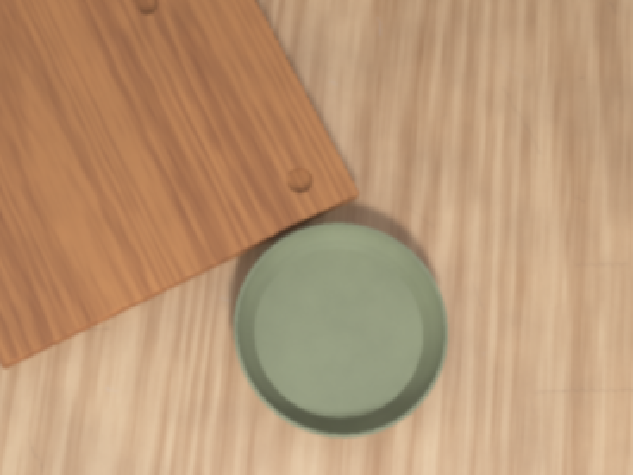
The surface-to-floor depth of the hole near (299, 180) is 0.4 cm.
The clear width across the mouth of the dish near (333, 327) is 9.4 cm.
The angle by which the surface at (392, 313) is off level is 0 degrees.
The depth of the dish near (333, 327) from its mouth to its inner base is 1.3 cm.
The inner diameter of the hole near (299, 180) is 1.2 cm.
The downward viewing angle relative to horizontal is 77 degrees.
